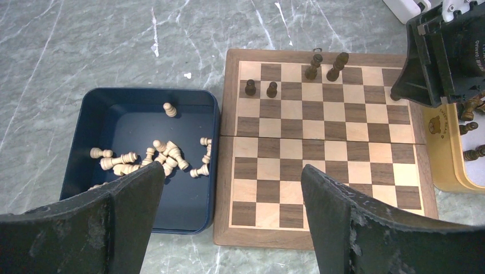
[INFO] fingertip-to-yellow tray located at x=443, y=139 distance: 334 millimetres.
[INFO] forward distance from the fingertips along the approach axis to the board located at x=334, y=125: 155 millimetres.
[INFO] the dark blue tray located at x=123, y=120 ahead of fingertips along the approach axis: 181 millimetres.
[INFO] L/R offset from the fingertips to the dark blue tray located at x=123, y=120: 179 millimetres to the left.
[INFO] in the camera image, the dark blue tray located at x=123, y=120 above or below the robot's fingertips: Above.
